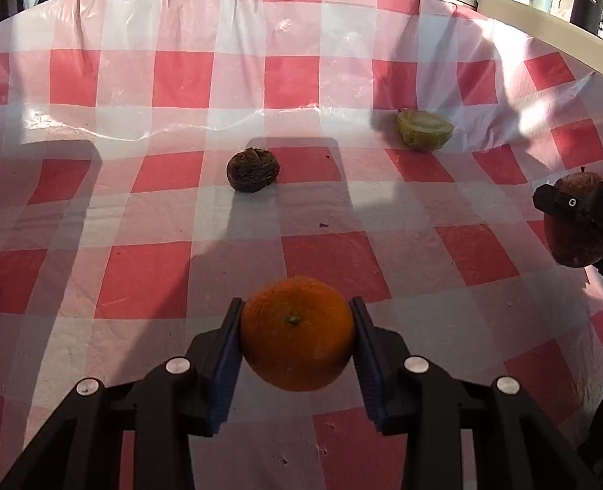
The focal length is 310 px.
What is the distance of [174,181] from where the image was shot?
9.18 inches

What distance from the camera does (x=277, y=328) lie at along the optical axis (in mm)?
94

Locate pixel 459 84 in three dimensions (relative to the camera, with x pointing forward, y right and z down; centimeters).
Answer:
(29.5, 18.3, -18.3)

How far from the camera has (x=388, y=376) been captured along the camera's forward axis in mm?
74

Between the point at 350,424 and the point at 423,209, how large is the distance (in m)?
0.17

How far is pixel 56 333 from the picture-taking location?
0.13 meters

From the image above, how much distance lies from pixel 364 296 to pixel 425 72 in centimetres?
26.8

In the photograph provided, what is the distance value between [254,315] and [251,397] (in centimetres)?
5.7

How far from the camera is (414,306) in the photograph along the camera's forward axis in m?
0.17

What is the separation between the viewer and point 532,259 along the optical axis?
20.6cm

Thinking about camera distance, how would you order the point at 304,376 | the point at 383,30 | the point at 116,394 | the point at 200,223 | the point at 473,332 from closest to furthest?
the point at 116,394 < the point at 304,376 < the point at 473,332 < the point at 200,223 < the point at 383,30

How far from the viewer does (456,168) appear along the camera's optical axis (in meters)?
0.29

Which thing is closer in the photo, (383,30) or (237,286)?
(237,286)

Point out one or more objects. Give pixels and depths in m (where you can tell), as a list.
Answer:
- tablecloth [148,262]: 0.177 m
- orange [298,334]: 0.092 m
- cut fruit [425,129]: 0.270 m
- ledge [555,28]
- shrivelled fruit [252,170]: 0.221 m

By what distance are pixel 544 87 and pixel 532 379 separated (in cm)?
32.6

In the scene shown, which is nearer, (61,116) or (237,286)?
(237,286)

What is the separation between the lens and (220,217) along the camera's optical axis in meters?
0.21

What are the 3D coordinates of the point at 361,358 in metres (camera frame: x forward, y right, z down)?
(0.091, 0.018, 0.035)
